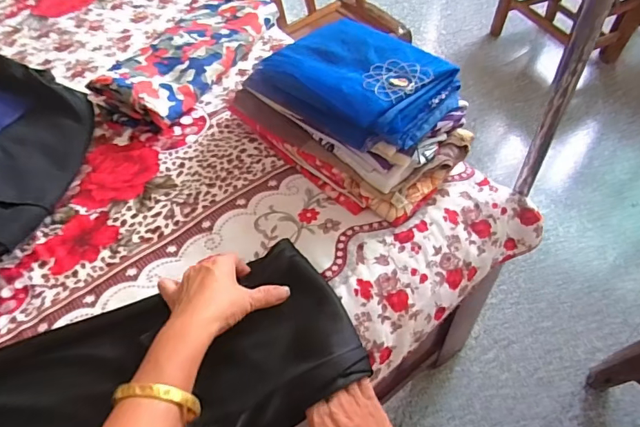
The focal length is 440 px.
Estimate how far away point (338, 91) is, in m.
0.530
